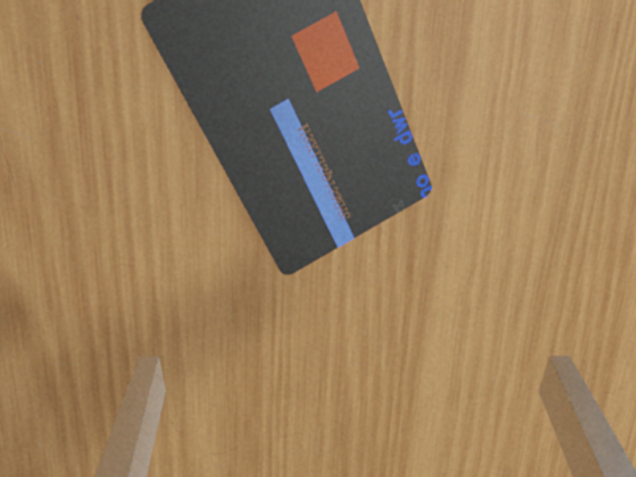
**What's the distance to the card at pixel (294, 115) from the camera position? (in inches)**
6.8 in

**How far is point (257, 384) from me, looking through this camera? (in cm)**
20.2 cm

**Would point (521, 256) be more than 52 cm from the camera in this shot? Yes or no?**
no

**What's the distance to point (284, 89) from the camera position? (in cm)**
17.0 cm

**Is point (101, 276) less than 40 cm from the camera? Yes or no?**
yes

